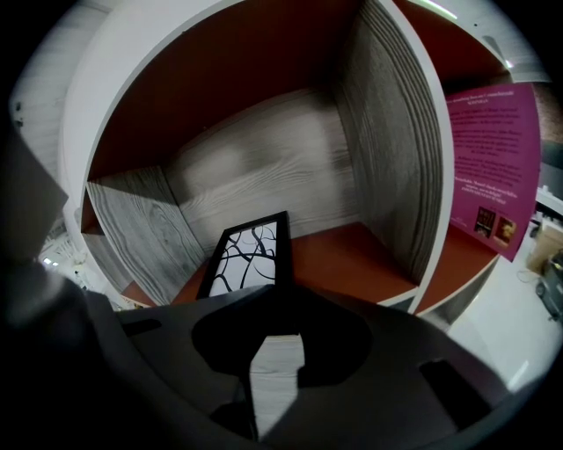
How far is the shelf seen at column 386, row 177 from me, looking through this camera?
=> I'd estimate 0.097 m.
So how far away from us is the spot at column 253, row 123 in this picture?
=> The camera is 0.138 m from the spot at column 253, row 123.
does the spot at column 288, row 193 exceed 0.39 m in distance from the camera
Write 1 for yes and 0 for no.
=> 0
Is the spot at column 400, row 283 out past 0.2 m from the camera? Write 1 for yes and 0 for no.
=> 0
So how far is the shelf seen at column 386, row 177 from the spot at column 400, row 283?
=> I get 0.093 m.
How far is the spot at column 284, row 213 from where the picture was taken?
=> The depth is 0.182 m.
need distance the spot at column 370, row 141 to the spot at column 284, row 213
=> approx 0.132 m
